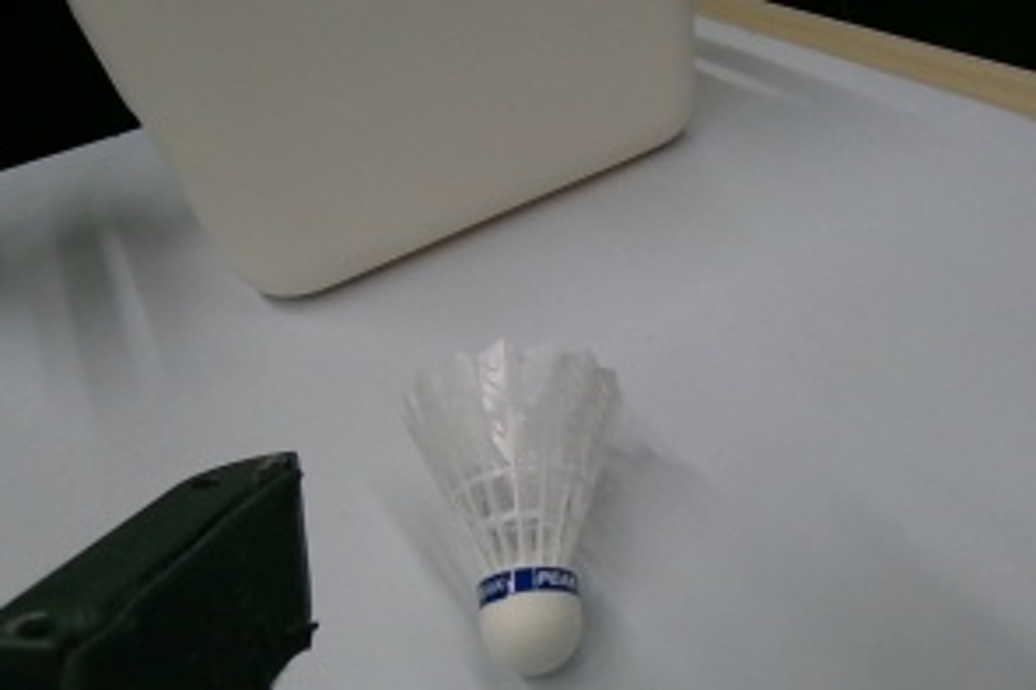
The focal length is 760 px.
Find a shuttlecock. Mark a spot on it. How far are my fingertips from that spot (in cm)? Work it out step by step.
Where the fingertips would meet: pixel (660, 464), depth: about 11.2 cm
Shuttlecock: pixel (519, 481), depth: about 19.7 cm
Forward = object depth - fingertip depth = 19.7 - 11.2 = 8.5 cm
Right of the fingertips: about -3.0 cm
Down from the fingertips: about 0.9 cm
Distance = sqrt(forward^2 + right^2 + down^2) = sqrt(8.5^2 + (-3.0)^2 + 0.9^2) = 9.1 cm
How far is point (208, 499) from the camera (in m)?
0.077
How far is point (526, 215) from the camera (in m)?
0.365
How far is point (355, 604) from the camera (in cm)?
22.1
